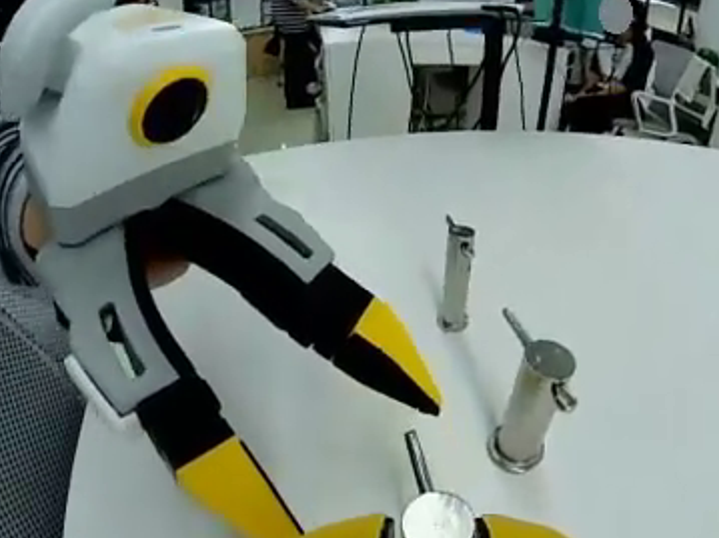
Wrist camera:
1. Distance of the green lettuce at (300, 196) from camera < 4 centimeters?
can't see any green lettuce
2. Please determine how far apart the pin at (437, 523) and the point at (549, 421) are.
approx. 7.1 centimeters
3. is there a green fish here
nope
